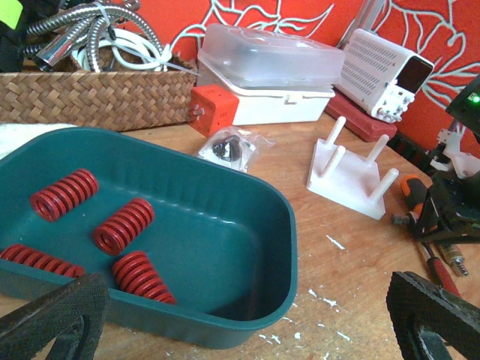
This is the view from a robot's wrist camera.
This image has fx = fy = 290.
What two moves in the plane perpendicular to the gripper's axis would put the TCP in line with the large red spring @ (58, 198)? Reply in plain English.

Aligning the claw with the large red spring @ (58, 198) in the tool frame takes 170 mm left and 52 mm down.

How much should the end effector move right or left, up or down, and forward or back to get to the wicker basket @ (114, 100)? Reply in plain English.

For the jaws to reach the wicker basket @ (114, 100), they need to travel 166 mm left, 9 mm up and 296 mm forward.

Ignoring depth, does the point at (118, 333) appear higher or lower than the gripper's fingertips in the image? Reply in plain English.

In the image, the point at (118, 333) appears lower than the gripper's fingertips.

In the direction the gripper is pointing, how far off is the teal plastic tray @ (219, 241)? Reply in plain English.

The forward distance from the fingertips along the approach axis to the teal plastic tray @ (219, 241) is 179 mm.

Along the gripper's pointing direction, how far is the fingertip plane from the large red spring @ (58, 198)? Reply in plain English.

Only counting the approach direction, the large red spring @ (58, 198) is forward of the fingertip plane by 155 mm.

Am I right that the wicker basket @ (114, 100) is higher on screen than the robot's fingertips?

Yes.

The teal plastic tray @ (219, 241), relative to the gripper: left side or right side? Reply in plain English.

To grasp the teal plastic tray @ (219, 241), the jaws have to slide left.

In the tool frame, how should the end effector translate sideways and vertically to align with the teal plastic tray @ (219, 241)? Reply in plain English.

To center the teal plastic tray @ (219, 241) on the tool axis, the gripper moves 30 mm left and 116 mm down.

